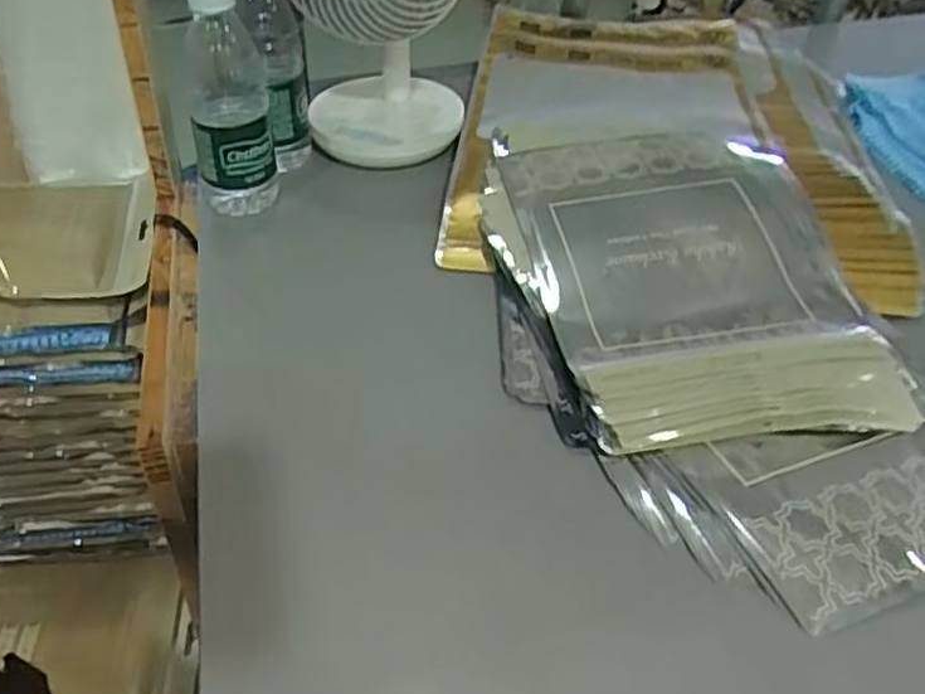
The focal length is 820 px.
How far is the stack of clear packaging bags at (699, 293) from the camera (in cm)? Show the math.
Edges: (495, 157), (920, 425)
True size ≈ 33.4 cm
Size in pixels = √((920 - 495)² + (425 - 157)²) = 502 px
Depth = focal length × true size / size in pixels = 820 × 33.4 / 502 = 54.6 cm
